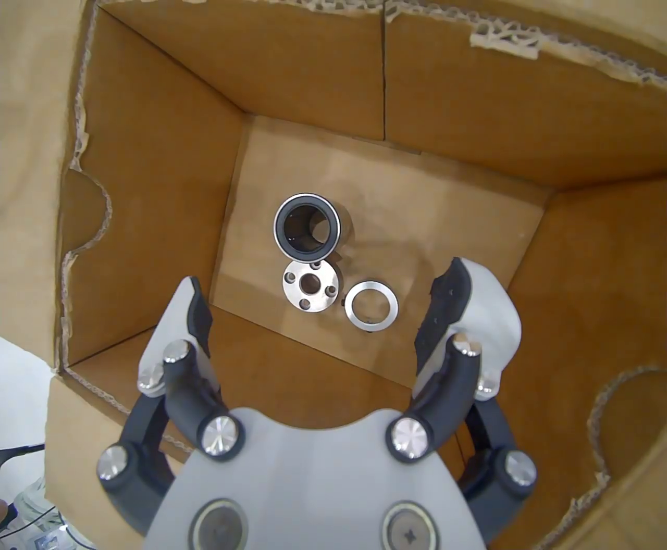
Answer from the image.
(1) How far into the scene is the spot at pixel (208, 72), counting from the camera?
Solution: 16.6 centimeters
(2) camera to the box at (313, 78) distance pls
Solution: 13.9 centimeters
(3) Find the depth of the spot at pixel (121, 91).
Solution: 13.7 centimeters
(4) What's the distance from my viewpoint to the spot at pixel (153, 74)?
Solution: 15.0 centimeters
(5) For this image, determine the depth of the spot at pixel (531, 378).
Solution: 14.9 centimeters
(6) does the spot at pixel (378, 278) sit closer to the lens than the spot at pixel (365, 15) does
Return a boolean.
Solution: false
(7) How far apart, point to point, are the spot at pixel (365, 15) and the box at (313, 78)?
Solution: 6.4 centimeters
